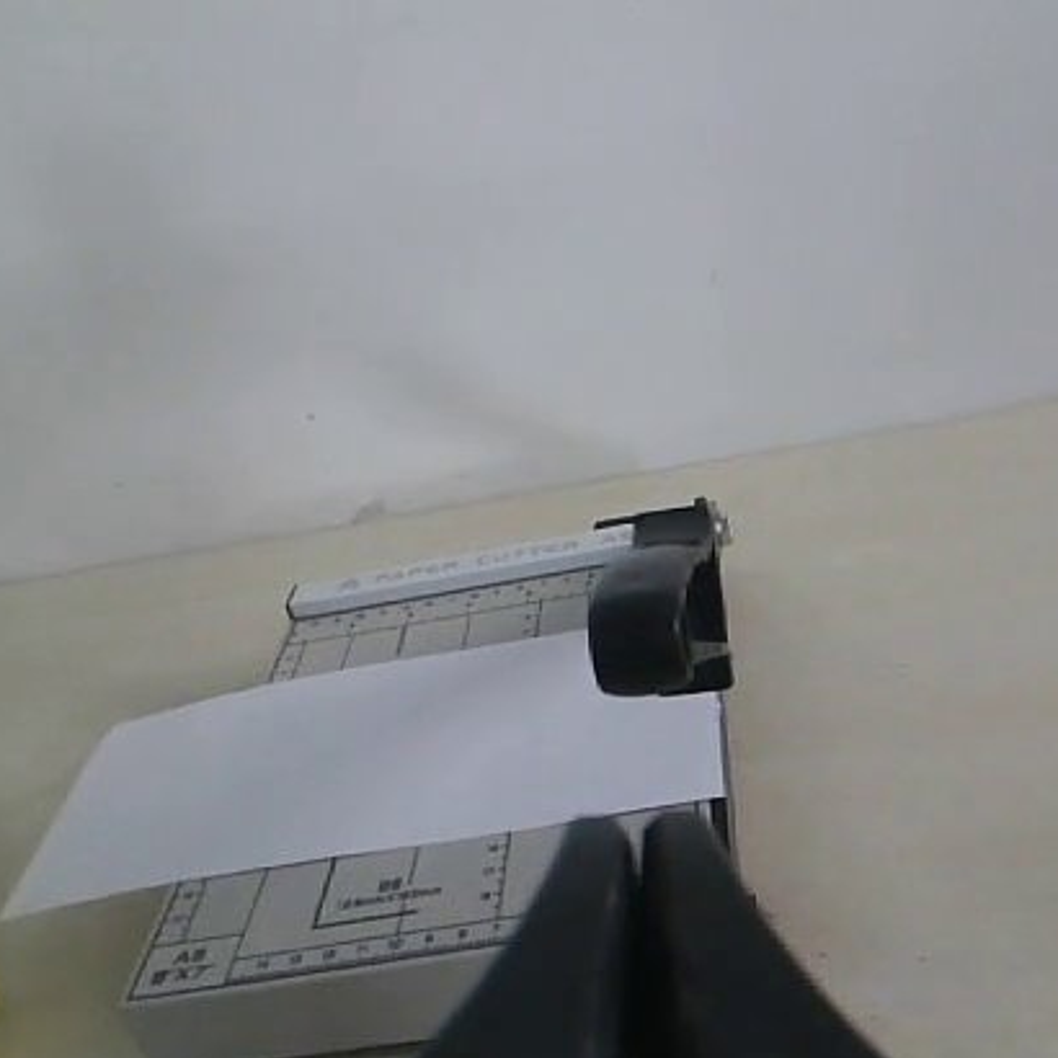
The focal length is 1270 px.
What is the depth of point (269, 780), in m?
0.459
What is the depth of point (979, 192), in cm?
60.4
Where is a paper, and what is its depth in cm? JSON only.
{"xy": [499, 736], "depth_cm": 45.2}
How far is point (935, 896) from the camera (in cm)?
39.3
